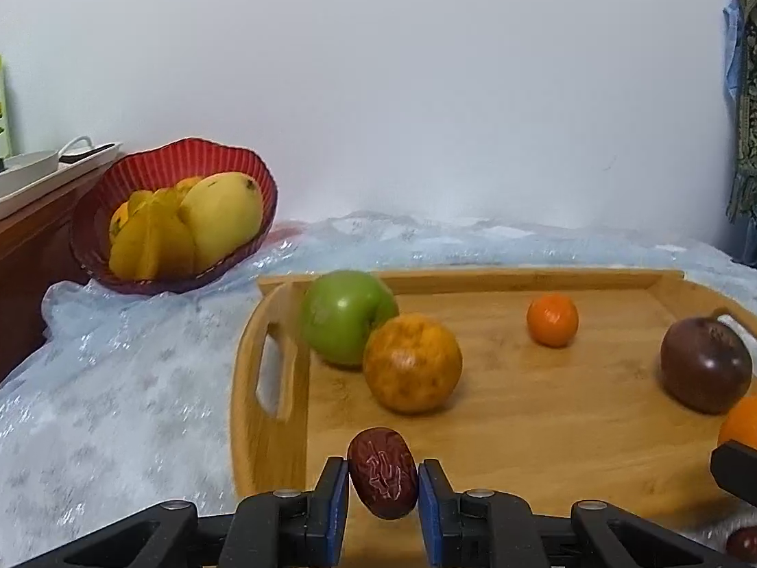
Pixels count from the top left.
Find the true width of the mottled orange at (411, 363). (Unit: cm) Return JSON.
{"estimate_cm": 5.3}
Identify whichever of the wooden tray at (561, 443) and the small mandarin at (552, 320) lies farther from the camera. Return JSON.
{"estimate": "small mandarin"}
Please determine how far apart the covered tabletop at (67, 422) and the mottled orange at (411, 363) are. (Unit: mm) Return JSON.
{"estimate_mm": 228}
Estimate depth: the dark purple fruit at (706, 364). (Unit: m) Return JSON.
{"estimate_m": 0.259}
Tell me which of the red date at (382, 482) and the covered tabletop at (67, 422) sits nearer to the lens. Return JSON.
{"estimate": "red date"}
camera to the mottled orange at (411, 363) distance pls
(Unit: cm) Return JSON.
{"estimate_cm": 25.6}
